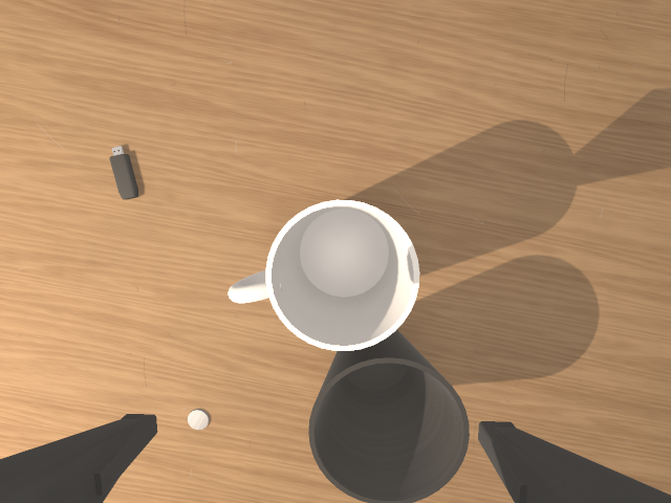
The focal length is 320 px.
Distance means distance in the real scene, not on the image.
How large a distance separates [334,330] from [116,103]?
251mm

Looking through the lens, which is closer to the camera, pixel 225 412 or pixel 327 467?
pixel 327 467

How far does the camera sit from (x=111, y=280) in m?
0.275

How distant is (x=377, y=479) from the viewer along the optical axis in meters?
0.196

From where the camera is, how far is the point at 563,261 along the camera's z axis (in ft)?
0.847

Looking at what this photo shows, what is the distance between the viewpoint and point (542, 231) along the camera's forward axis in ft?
0.840

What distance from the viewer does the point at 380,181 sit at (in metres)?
0.256

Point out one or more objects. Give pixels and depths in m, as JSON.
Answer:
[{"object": "plug", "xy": [124, 174], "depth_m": 0.256}, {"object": "coin", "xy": [198, 419], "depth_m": 0.285}, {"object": "cup", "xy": [388, 424], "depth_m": 0.237}, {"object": "mug", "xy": [338, 276], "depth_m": 0.263}]

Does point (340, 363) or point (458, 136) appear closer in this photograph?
point (340, 363)

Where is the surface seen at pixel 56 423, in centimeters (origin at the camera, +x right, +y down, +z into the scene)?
(-25.6, 15.8, 29.3)

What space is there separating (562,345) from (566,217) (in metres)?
0.106

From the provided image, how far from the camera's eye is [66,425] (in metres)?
0.293

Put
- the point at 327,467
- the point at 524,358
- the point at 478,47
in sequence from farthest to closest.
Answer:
1. the point at 524,358
2. the point at 478,47
3. the point at 327,467

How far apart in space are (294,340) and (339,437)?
8.7 centimetres

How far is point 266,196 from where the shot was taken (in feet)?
0.856

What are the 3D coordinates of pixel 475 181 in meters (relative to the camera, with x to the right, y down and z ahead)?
(0.111, -0.055, 0.253)

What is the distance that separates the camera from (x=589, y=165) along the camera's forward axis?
0.249m

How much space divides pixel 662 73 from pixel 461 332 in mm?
246
